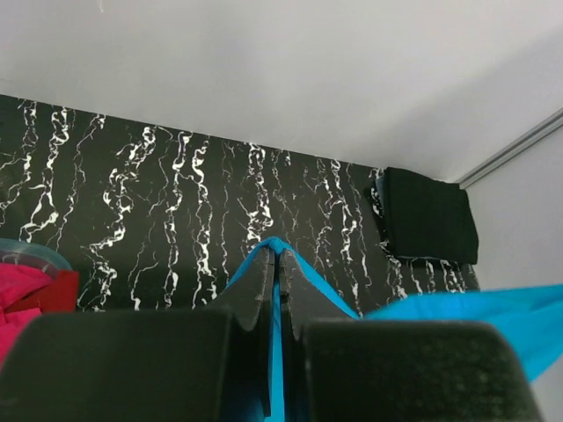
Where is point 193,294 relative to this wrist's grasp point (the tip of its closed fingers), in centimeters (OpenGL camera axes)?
(-15.5, -12.0, -44.8)

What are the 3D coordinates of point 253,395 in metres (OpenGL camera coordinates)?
(-0.006, -0.035, -0.066)

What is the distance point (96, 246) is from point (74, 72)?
0.314 metres

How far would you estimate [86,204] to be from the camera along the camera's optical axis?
59.9cm

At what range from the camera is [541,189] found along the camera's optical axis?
32.39 inches

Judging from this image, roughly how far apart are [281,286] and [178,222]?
58.1 cm

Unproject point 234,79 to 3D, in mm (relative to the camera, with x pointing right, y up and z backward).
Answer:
(-91, 254, -643)

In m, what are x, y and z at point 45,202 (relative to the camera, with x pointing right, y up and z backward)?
(-0.402, 0.020, -0.573)

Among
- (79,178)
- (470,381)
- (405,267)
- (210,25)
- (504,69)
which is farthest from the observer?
(405,267)

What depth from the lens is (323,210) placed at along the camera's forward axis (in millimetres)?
798

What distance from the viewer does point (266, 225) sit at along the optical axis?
2.362 feet

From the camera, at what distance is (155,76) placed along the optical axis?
2.048ft

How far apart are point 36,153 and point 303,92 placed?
507mm

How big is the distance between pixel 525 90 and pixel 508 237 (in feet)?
1.201

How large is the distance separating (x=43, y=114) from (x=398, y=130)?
74.7 centimetres

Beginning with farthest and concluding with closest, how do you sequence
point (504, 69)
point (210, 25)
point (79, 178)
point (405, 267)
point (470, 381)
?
point (405, 267) → point (504, 69) → point (79, 178) → point (210, 25) → point (470, 381)

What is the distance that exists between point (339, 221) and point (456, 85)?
376mm

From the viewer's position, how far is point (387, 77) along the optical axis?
668 mm

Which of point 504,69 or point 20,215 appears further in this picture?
point 504,69

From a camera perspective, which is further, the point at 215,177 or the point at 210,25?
the point at 215,177

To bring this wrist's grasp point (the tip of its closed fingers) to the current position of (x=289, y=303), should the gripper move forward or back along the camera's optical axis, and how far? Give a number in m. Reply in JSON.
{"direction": "back", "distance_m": 0.062}

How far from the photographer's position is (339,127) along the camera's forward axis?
0.789 meters

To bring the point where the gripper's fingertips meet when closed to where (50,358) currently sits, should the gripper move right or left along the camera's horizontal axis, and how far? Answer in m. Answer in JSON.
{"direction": "left", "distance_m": 0.020}

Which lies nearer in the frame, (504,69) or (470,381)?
(470,381)

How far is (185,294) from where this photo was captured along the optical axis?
0.592 m

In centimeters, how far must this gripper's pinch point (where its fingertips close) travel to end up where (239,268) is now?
45.8

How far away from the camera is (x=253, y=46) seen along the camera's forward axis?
0.584 metres
